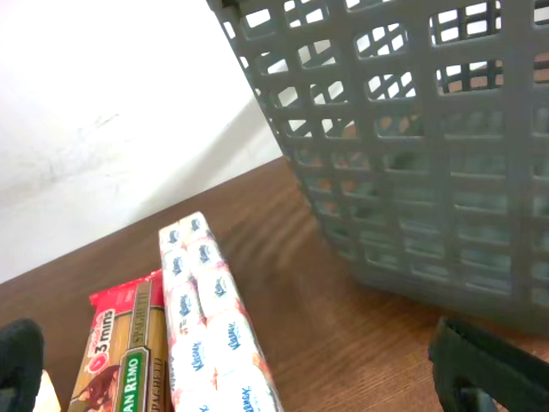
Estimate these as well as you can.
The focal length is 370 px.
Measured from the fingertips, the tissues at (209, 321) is 17.7 centimetres away.
